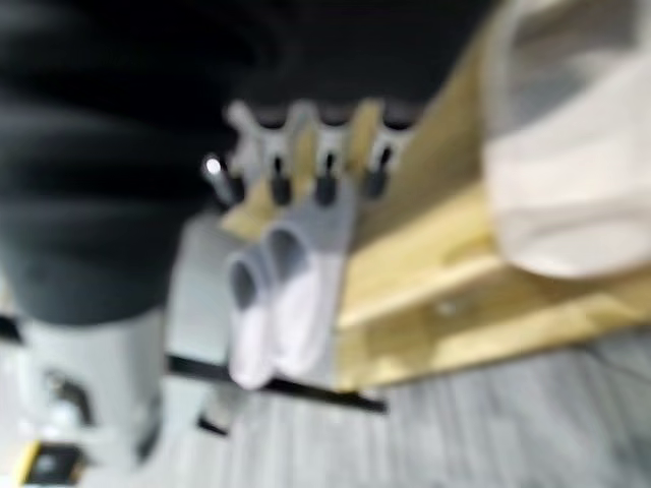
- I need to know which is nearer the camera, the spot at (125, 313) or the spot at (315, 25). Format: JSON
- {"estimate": "spot at (315, 25)"}
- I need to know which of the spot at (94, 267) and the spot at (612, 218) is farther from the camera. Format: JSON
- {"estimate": "spot at (612, 218)"}
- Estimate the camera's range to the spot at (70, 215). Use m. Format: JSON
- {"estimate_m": 0.069}
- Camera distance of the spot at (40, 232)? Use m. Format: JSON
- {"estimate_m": 0.071}
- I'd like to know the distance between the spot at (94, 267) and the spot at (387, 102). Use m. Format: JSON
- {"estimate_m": 0.087}
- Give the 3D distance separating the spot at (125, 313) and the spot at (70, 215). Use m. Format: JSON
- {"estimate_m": 0.036}
